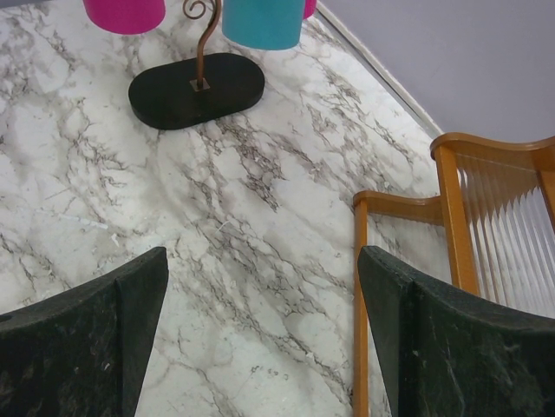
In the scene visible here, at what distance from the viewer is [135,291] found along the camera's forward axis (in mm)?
112

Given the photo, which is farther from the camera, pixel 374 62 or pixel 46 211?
pixel 374 62

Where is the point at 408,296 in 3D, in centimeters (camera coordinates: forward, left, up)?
(9.6, -3.6, -2.4)

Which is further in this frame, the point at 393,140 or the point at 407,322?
the point at 393,140

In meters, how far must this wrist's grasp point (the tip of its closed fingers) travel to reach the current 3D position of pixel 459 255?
0.229

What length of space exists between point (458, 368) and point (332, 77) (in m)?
0.628

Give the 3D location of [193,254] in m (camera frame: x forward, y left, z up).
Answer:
(0.428, 0.107, -0.056)

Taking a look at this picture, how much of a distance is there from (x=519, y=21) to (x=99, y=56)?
633mm

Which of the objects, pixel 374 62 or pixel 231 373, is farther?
pixel 374 62

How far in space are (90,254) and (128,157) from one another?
147 mm

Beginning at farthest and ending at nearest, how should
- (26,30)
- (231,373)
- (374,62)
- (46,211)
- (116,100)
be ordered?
(374,62) > (26,30) > (116,100) > (46,211) > (231,373)

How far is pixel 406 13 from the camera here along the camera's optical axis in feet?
1.945

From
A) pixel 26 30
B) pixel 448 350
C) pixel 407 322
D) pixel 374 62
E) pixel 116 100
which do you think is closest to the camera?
pixel 448 350

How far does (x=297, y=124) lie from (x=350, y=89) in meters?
0.144

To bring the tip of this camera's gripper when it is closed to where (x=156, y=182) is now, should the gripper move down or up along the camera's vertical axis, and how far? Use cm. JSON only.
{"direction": "up", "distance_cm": 5.5}

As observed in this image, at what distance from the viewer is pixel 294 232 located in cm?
46.7

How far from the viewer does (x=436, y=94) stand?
1.996 ft

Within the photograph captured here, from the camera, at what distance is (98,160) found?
0.468 m

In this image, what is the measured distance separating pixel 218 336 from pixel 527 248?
0.456 m

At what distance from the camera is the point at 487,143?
0.359 meters

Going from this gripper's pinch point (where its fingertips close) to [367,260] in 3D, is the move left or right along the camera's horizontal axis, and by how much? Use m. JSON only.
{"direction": "right", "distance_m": 0.042}

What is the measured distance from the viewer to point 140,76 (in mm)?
526

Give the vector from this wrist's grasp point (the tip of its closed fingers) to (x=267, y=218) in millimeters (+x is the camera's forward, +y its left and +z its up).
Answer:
(321, 9, 7)

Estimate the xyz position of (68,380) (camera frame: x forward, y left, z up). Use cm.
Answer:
(7.6, 4.7, -3.8)

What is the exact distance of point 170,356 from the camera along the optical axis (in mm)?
370

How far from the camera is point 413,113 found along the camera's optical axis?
2.058ft
